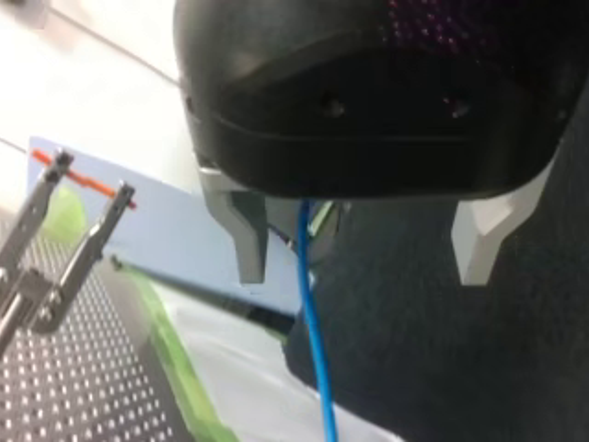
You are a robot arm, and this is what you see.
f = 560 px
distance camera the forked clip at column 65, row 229 ~32.8 in
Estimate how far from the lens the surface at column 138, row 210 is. ~44.9 in
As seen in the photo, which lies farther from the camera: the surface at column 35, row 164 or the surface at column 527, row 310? the surface at column 35, row 164
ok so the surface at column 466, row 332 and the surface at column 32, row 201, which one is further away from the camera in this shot the surface at column 466, row 332
